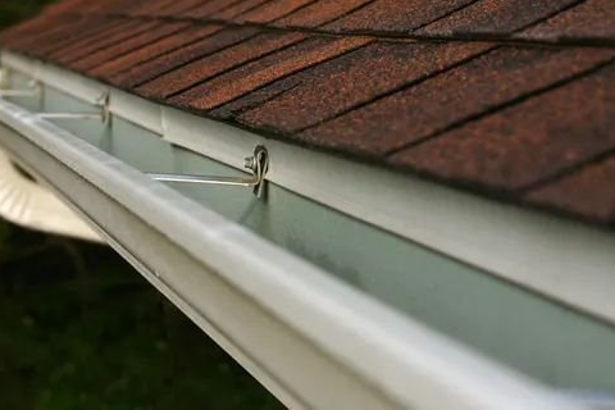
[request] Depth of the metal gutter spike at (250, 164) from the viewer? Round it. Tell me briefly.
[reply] About 4 ft.
